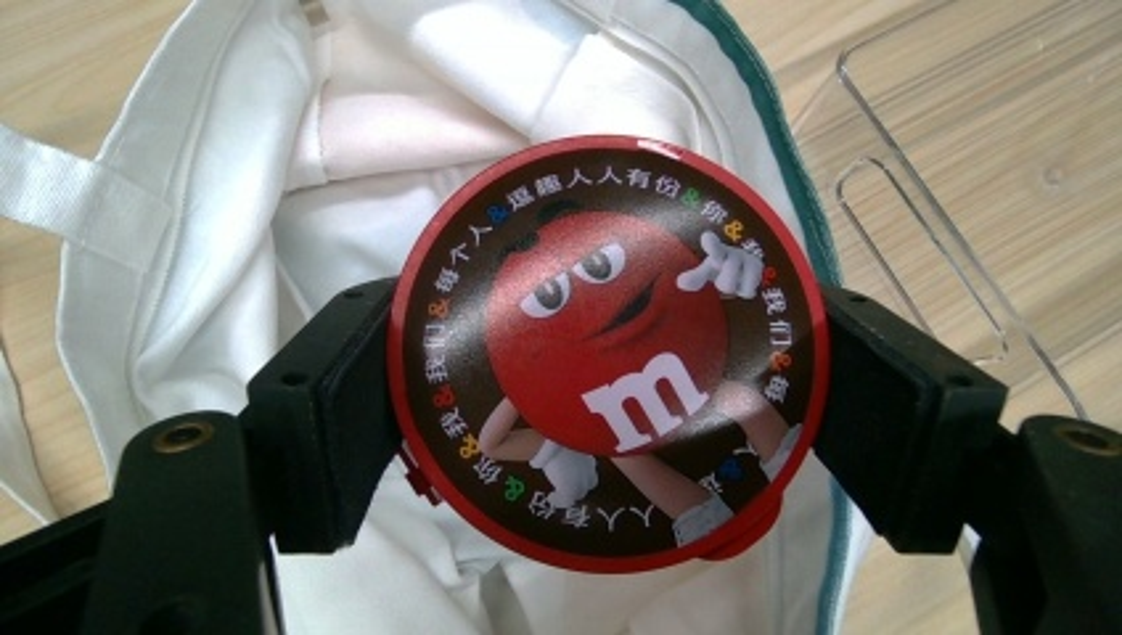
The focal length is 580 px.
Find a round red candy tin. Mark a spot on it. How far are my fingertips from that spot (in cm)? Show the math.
Where the fingertips would meet: pixel (612, 328), depth ≈ 11.2 cm
Round red candy tin: pixel (609, 350), depth ≈ 7.4 cm
Forward = object depth - fingertip depth = 7.4 - 11.2 = -3.8 cm
Right of the fingertips ≈ -0.4 cm
Down from the fingertips ≈ 0.2 cm
Straight-line distance = sqrt(forward^2 + right^2 + down^2) = sqrt((-3.8)^2 + (-0.4)^2 + 0.2^2) = 3.8 cm
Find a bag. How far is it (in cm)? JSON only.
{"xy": [302, 133], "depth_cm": 23.0}
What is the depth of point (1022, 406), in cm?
25.9
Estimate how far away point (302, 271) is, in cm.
25.0
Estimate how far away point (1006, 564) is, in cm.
6.3
